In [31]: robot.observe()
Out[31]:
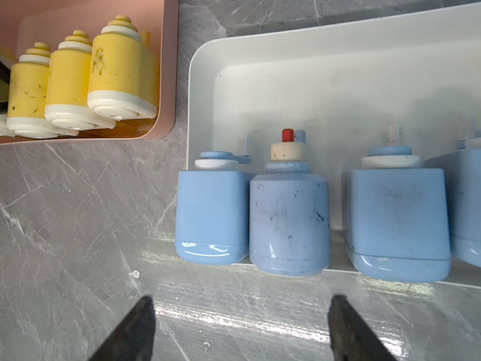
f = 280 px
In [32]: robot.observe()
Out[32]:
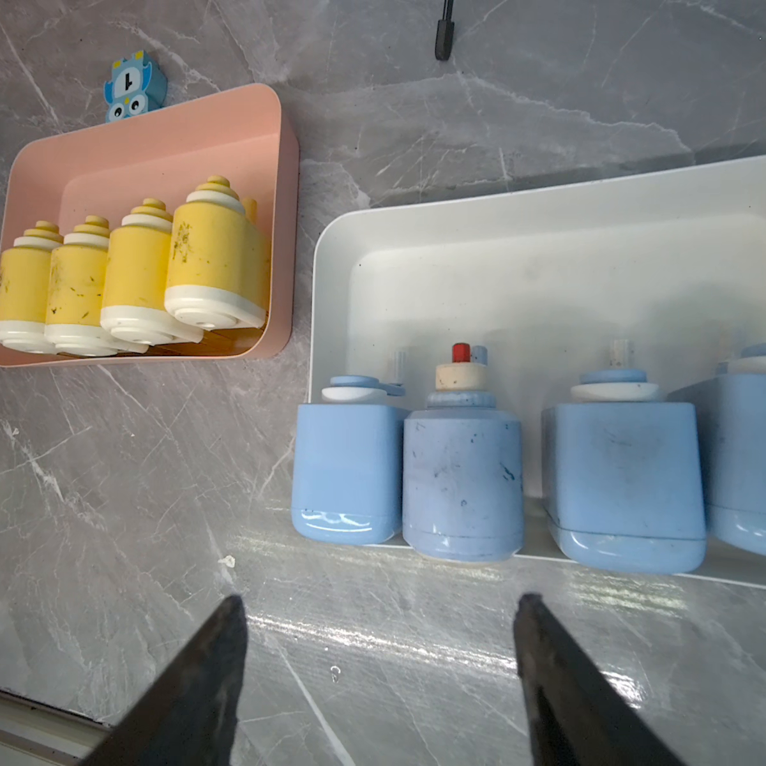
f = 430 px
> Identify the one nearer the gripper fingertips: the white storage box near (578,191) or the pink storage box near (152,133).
The white storage box sits closer.
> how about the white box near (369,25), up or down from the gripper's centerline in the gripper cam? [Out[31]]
Nudge it up.
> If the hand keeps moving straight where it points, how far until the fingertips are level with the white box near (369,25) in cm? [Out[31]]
Estimated 18.3cm.
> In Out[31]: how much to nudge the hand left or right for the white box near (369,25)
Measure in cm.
Should be 10.1cm to the right.
